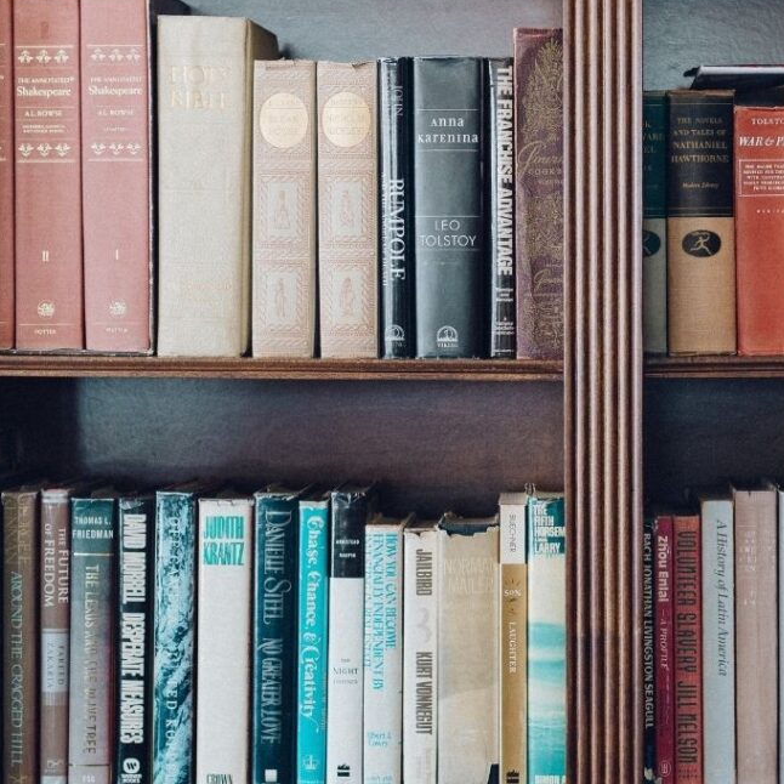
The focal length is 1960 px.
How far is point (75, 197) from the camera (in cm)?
151.5
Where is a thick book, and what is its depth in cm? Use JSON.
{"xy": [46, 171], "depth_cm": 151.2}
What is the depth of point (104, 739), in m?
1.540
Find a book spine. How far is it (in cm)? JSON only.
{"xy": [114, 172], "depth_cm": 151.4}
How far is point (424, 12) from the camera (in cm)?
169.1
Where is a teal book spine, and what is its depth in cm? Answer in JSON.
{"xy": [547, 647], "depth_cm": 153.5}
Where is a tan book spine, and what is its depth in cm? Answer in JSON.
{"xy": [205, 182], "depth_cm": 151.7}
